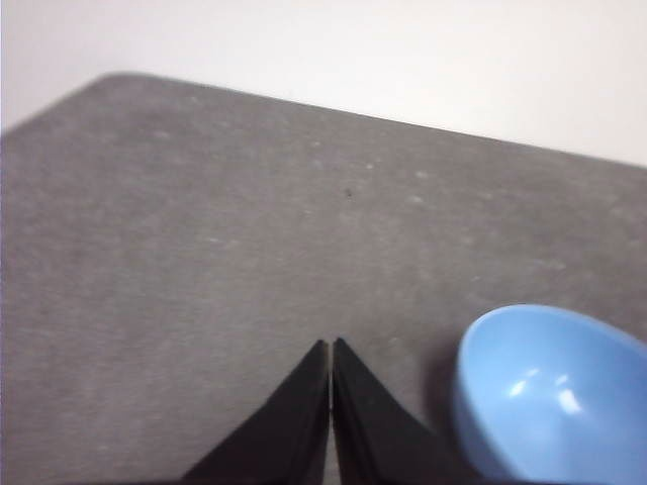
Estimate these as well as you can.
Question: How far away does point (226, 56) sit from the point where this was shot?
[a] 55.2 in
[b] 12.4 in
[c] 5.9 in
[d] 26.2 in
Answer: d

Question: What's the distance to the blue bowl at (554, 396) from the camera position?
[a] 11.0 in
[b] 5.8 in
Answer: a

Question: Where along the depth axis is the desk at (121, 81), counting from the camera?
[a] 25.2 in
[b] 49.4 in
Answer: a

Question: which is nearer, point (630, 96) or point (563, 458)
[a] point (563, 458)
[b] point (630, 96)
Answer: a

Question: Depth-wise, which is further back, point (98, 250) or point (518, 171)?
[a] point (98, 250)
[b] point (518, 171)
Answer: b

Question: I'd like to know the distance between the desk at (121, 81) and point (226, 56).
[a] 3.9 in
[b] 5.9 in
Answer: b

